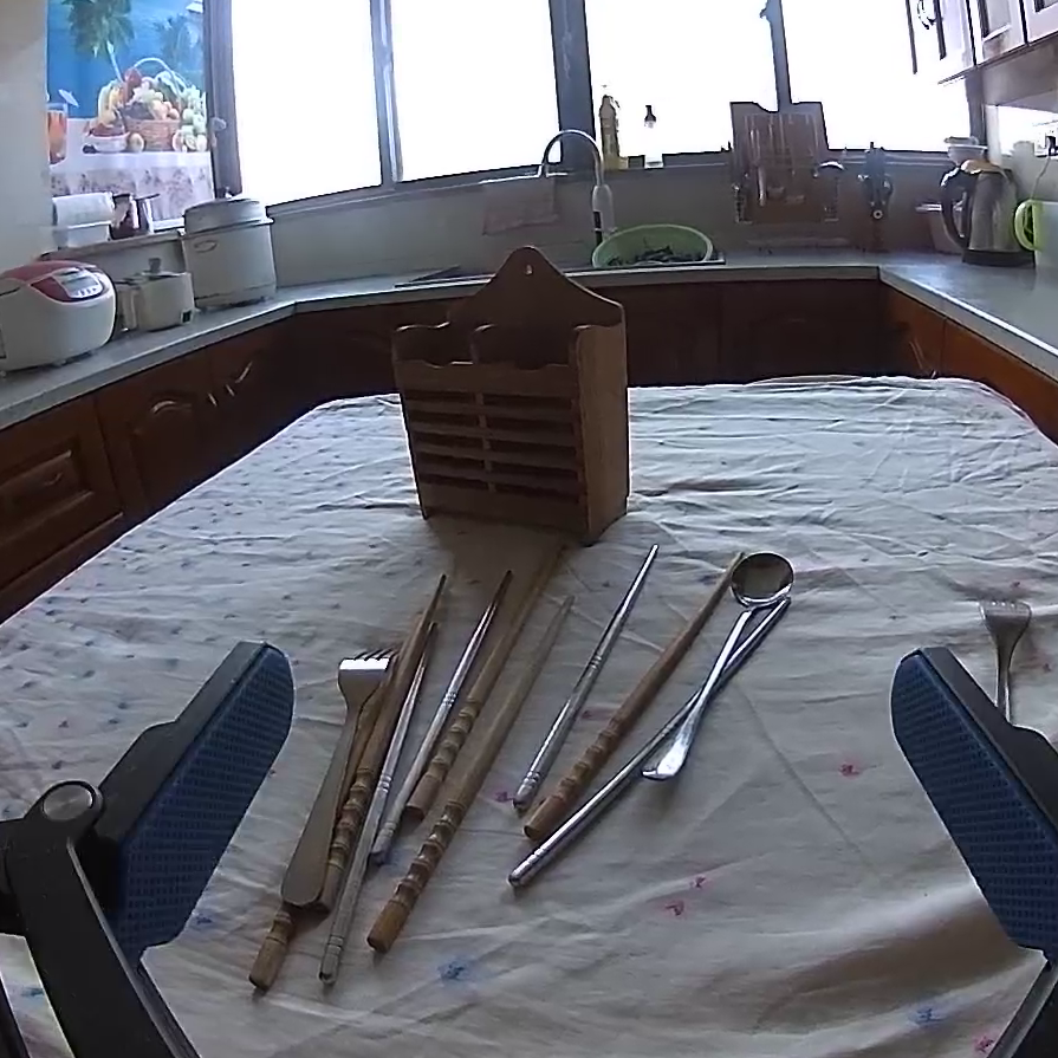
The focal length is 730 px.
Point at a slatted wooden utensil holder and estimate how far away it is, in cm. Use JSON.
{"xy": [515, 387], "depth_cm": 45.7}
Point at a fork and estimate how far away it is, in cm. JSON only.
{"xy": [1008, 616], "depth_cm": 31.4}
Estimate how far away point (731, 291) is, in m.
1.561
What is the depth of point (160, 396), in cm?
127.3
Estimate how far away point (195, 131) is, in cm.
221.3
